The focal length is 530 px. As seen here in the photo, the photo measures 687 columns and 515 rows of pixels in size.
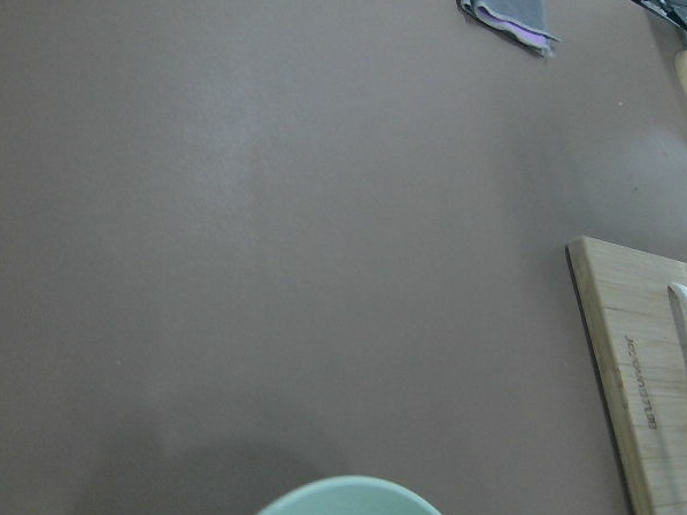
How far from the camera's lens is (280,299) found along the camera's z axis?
11.42 inches

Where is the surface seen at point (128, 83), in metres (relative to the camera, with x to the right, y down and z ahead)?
(-0.118, -0.095, 0.293)

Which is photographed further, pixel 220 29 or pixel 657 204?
pixel 657 204

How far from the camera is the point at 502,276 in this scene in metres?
0.394

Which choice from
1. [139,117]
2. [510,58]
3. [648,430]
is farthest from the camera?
[510,58]

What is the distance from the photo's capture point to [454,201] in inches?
15.64

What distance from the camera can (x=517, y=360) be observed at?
367 mm

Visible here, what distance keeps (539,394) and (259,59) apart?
0.293 meters

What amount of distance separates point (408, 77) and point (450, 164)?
79mm

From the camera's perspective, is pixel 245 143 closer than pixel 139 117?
No

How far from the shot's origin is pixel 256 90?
0.339 metres

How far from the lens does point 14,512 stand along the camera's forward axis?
7.71 inches

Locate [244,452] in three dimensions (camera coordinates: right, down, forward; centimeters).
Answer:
(-4.7, 9.1, 24.8)

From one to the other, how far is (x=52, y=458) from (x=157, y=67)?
213 millimetres

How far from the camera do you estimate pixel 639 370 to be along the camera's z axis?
0.405 m

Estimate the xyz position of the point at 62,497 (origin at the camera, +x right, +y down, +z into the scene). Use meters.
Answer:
(-0.110, 0.094, 0.205)

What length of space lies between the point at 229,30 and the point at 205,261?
16.4cm

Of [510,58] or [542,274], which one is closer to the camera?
[542,274]

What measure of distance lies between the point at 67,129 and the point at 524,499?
13.01 inches

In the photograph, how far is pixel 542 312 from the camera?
15.79 inches

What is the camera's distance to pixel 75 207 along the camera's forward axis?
252 mm

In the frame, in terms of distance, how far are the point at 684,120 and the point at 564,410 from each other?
52.5cm

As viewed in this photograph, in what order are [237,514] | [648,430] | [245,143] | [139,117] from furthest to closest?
[648,430], [245,143], [139,117], [237,514]
